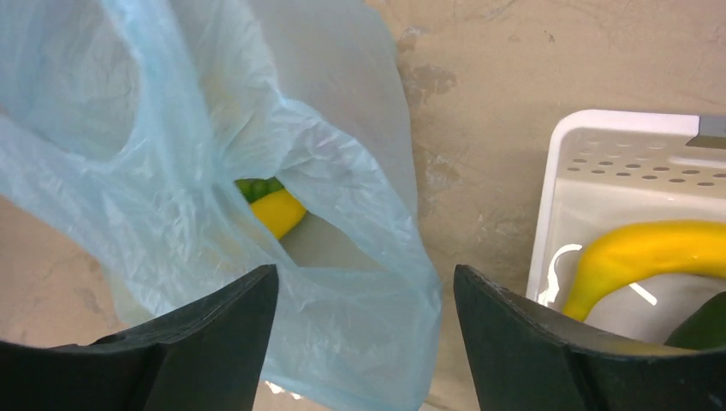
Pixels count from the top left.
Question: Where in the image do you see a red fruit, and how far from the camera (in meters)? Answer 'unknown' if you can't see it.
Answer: unknown

